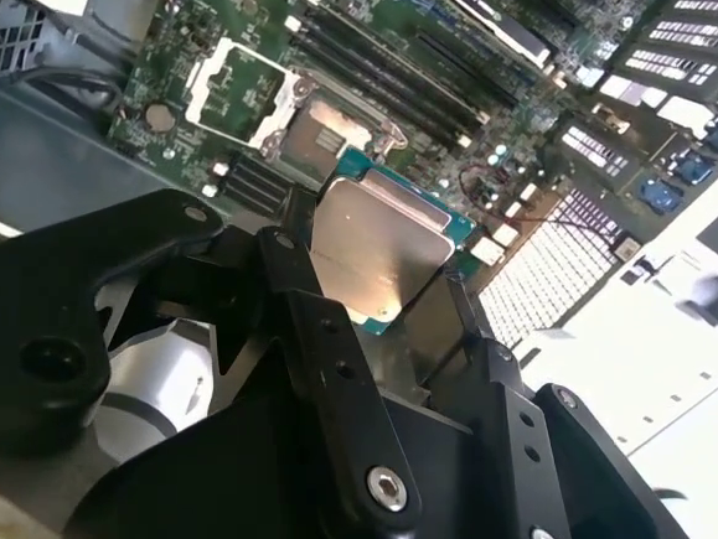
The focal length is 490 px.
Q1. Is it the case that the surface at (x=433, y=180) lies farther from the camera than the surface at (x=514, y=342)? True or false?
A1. True

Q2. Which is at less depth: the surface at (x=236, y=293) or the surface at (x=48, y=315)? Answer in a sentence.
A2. The nearer to the camera, of the surface at (x=236, y=293) and the surface at (x=48, y=315), is the surface at (x=48, y=315).

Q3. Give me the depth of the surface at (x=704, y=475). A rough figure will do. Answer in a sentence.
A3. The distance from the camera to the surface at (x=704, y=475) is 0.63 metres.

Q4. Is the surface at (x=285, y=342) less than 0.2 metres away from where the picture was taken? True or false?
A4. True

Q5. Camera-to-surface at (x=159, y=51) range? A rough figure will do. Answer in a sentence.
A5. Along the camera's viewing axis, the surface at (x=159, y=51) is 0.34 metres out.

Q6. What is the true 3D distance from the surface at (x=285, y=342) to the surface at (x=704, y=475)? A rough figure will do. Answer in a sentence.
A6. The real-world distance between the surface at (x=285, y=342) and the surface at (x=704, y=475) is approximately 0.75 metres.

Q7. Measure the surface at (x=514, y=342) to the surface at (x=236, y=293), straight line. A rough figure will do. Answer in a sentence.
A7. distance from the surface at (x=514, y=342) to the surface at (x=236, y=293) is roughly 0.26 metres

